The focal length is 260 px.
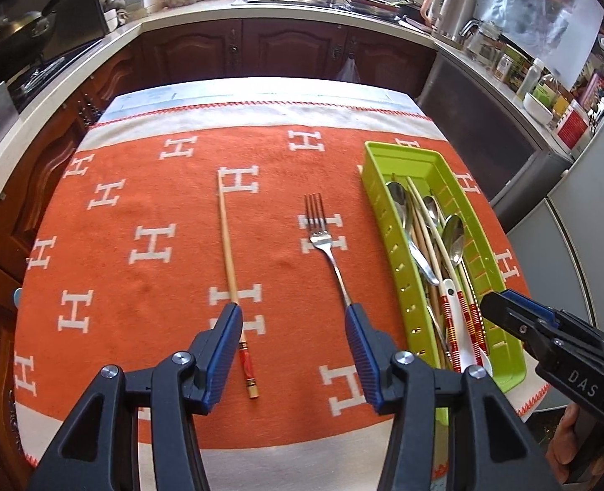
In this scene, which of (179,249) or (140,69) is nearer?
(179,249)

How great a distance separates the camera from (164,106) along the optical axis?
356 mm

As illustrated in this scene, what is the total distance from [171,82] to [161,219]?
803 millimetres

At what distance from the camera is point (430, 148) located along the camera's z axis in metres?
0.381

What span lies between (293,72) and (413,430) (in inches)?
39.69

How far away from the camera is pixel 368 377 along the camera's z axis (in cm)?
8.1

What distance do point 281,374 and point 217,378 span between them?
0.416 feet

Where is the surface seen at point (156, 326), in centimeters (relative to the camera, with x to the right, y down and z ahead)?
(-12.6, 7.2, 19.0)

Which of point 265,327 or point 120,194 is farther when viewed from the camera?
point 120,194

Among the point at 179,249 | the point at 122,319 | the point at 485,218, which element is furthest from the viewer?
the point at 485,218

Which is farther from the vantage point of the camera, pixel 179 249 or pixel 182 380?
pixel 179 249

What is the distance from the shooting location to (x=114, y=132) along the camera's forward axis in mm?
308

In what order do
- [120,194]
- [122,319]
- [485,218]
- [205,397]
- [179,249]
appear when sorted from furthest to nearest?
[485,218]
[120,194]
[179,249]
[122,319]
[205,397]

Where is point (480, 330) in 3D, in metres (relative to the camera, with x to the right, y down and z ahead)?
(0.194, 0.093, 0.218)

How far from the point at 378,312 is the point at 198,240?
0.186 meters

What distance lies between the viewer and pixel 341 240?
261 millimetres

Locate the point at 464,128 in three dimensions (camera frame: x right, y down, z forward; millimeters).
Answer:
(565, -398, 690)

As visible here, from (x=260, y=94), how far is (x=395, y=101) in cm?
28.8

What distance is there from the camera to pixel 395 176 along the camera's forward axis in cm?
31.5

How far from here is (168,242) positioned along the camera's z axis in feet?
0.760

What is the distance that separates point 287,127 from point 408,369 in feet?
1.151

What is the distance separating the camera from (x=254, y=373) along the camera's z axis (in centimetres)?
18.6

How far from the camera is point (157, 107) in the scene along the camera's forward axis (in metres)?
0.354
